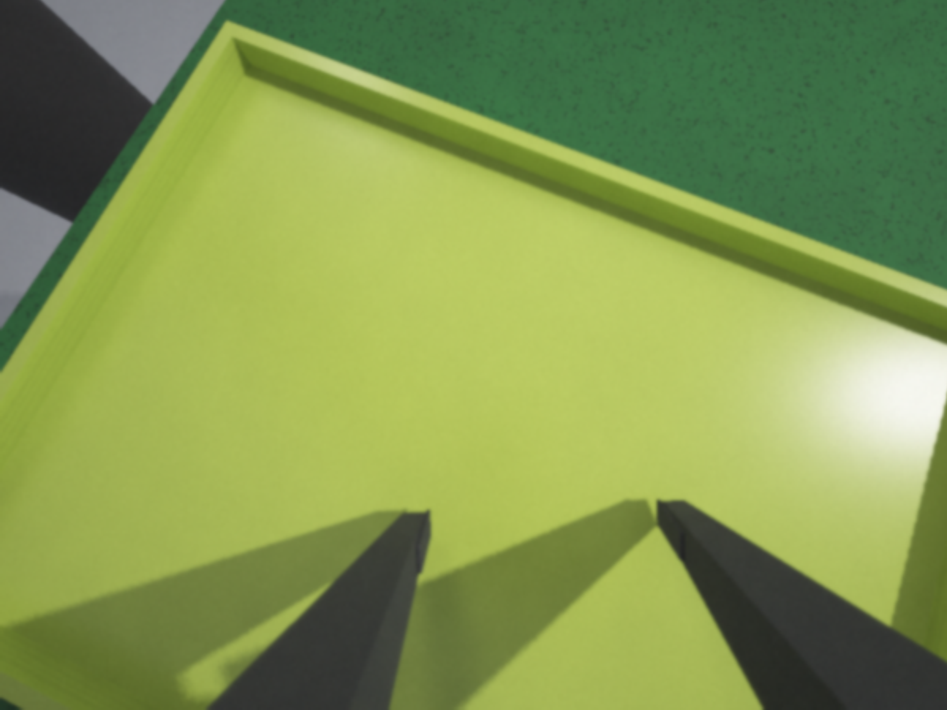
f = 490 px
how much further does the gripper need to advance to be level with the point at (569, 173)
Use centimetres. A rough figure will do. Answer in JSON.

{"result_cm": 3}

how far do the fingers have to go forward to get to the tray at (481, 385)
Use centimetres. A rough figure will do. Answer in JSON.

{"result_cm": 2}

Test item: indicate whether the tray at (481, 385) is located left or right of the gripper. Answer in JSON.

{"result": "left"}

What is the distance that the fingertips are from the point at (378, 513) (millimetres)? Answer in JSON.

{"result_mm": 48}

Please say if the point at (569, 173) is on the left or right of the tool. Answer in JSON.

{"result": "right"}

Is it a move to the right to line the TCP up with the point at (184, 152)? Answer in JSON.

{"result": false}

